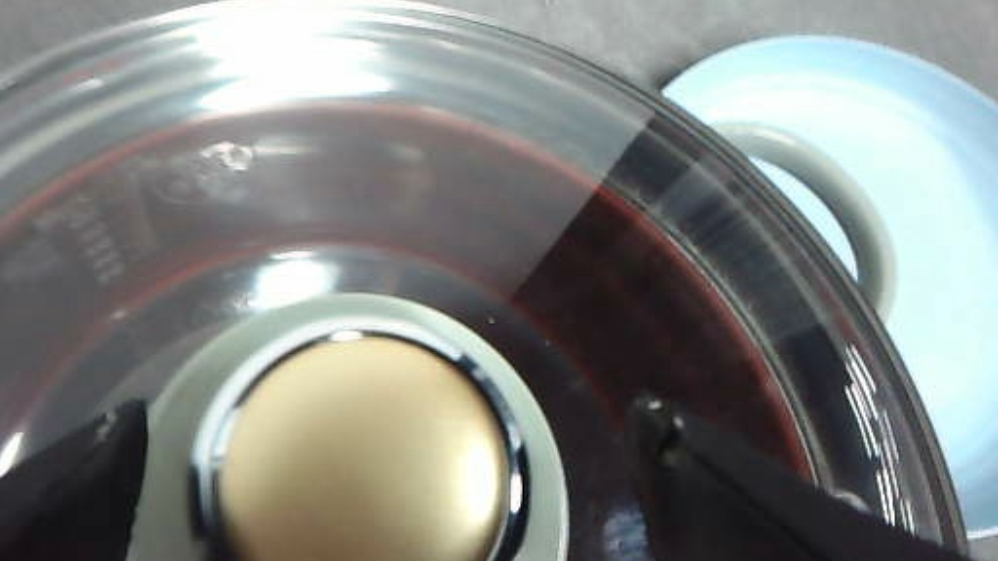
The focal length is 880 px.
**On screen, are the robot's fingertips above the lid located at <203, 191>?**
No.

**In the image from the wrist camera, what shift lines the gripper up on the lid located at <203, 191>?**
It needs 4.6 cm left and 0.7 cm up.

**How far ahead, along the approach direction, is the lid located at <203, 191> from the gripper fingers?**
I'd say 9.7 cm.

